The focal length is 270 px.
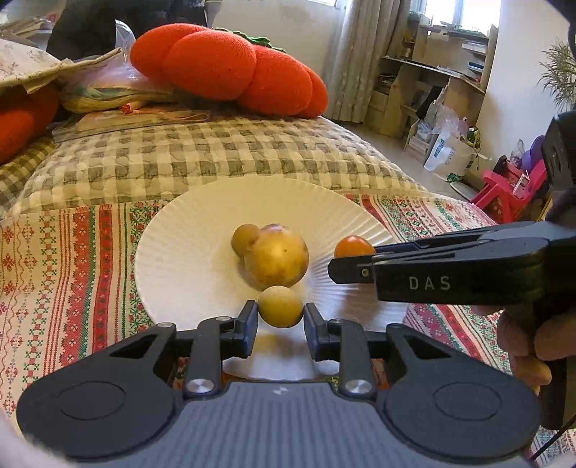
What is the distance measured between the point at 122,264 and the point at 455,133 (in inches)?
71.68

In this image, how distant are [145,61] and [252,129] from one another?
210 millimetres

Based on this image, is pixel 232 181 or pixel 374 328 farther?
pixel 232 181

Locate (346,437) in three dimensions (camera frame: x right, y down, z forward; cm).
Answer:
(1.4, 3.9, 4.3)

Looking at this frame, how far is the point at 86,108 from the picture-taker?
0.339 metres

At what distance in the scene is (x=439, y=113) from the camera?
1.358 metres

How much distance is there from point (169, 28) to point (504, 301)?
492 millimetres

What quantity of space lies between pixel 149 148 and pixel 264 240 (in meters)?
0.184

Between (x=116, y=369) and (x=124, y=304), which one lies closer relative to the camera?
(x=116, y=369)

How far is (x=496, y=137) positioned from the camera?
1.232m

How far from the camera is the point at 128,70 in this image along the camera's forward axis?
0.371 metres

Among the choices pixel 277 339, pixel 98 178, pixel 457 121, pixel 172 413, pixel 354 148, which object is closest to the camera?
pixel 172 413

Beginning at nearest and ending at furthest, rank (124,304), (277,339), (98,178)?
(277,339), (124,304), (98,178)

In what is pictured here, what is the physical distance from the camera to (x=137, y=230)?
241 millimetres

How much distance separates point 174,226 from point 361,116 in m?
2.340

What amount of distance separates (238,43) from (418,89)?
225.1cm

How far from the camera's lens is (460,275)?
0.273ft

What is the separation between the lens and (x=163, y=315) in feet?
0.483

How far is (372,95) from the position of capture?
2.009m

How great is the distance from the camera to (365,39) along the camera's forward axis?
159.0 cm

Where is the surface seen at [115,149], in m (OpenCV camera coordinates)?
(-0.187, -0.110, 0.249)

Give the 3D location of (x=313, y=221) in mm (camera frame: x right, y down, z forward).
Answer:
(33, -24, 264)

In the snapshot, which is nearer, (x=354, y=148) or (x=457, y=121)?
(x=354, y=148)
